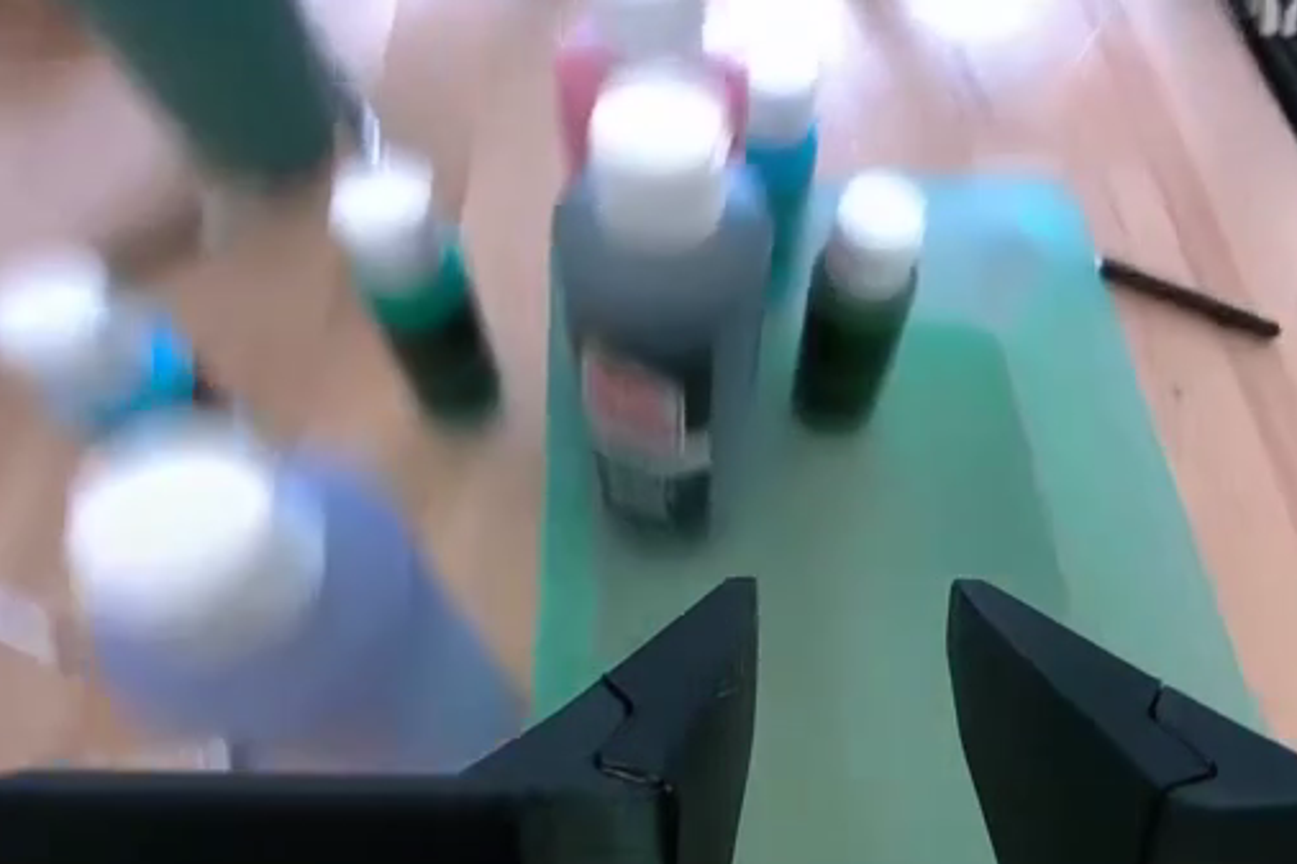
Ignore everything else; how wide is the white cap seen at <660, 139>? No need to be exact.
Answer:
about 1 in
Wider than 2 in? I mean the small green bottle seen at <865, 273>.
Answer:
no
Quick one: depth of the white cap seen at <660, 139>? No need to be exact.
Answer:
about 6 in
